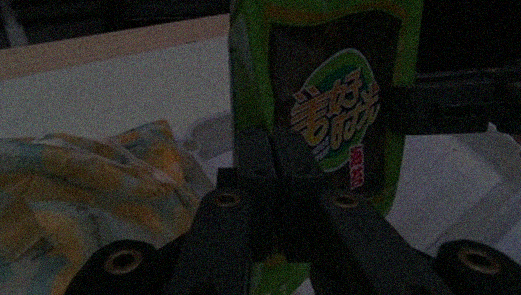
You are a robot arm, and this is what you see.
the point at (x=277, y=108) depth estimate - 0.11 meters
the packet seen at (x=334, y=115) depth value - 0.13 meters
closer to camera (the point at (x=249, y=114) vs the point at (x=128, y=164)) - The point at (x=249, y=114)
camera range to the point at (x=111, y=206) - 0.20 meters
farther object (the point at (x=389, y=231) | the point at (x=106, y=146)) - The point at (x=106, y=146)
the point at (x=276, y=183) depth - 0.08 meters
